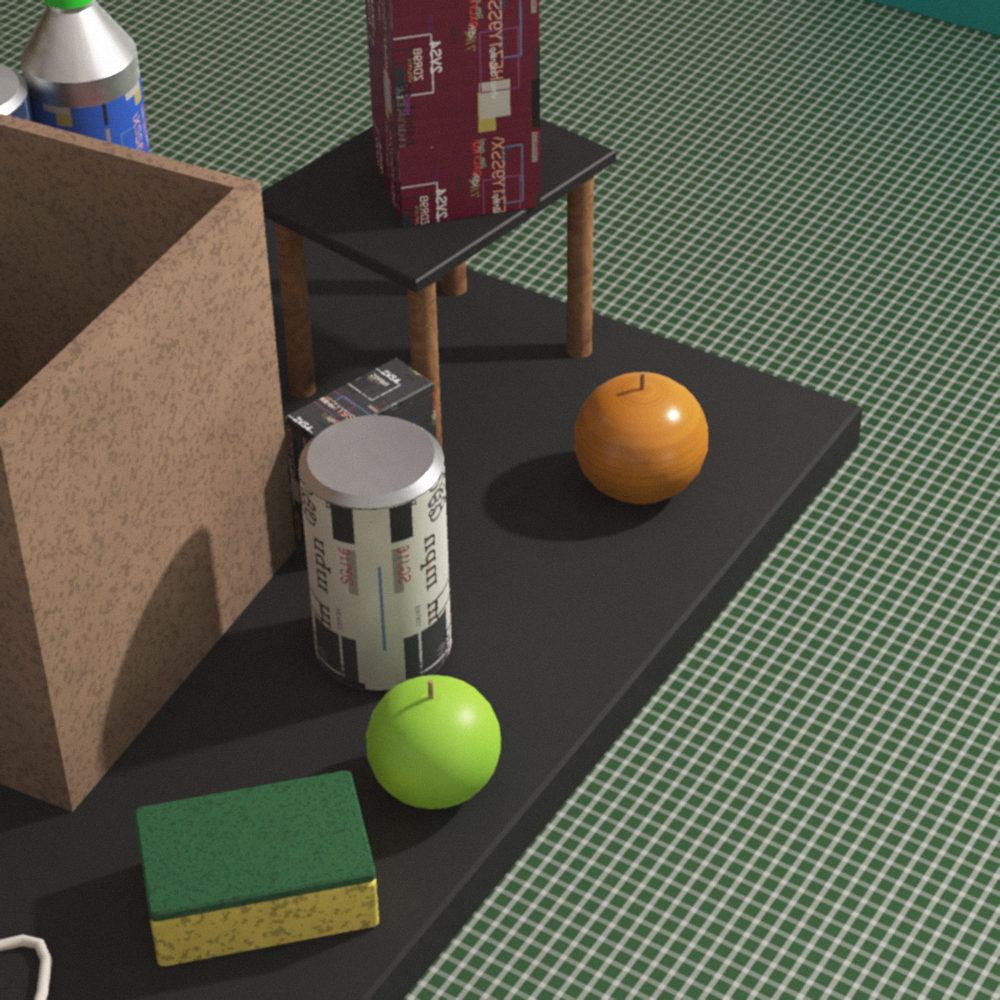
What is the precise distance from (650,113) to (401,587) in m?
2.15

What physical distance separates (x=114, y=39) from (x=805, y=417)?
17.75 inches

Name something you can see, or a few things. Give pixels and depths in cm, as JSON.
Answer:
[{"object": "can", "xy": [376, 551], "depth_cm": 106.5}]

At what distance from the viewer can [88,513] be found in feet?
3.31

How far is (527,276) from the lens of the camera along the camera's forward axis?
286.5 cm

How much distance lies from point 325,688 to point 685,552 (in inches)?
7.93

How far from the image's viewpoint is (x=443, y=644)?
112.8 cm

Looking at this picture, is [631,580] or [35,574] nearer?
[35,574]

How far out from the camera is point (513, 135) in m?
1.18

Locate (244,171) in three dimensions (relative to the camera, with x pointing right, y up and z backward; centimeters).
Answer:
(-33.1, 42.5, -305.7)

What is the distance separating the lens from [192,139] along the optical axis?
311.9 centimetres

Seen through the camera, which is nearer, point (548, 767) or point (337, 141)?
point (548, 767)

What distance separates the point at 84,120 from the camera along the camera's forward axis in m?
1.36

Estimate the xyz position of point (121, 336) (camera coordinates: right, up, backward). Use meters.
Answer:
(-0.159, 0.069, -0.994)

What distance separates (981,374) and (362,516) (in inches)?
69.51

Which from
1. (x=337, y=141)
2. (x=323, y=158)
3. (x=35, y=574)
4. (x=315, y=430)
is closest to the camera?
(x=35, y=574)

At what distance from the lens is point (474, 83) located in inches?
45.51

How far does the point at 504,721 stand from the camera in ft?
3.65
